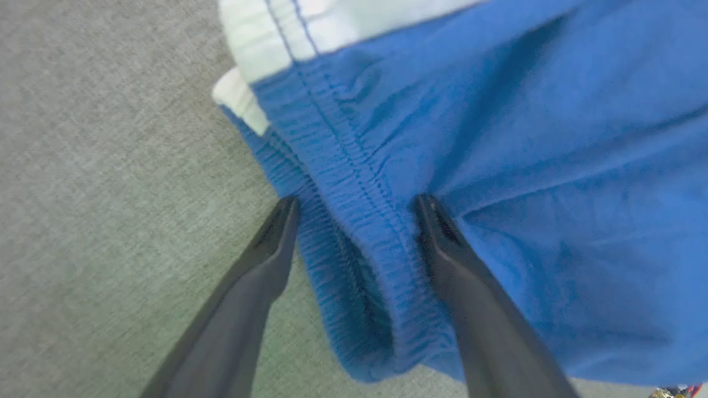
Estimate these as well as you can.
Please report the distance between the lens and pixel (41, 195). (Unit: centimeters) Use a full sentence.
From where the picture was taken, pixel (41, 195) is about 8.8 centimeters away.

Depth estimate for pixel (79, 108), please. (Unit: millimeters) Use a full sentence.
The distance from the camera to pixel (79, 108) is 86 millimeters.

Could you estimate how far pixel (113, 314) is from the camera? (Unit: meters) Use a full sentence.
Relative to the camera, pixel (113, 314) sits at a depth of 0.096 meters.

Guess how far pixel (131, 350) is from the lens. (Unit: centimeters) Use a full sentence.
In this image, the depth of pixel (131, 350) is roughly 9.9 centimeters.

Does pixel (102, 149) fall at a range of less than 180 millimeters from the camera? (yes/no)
Yes.

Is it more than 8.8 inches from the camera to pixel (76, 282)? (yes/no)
No.

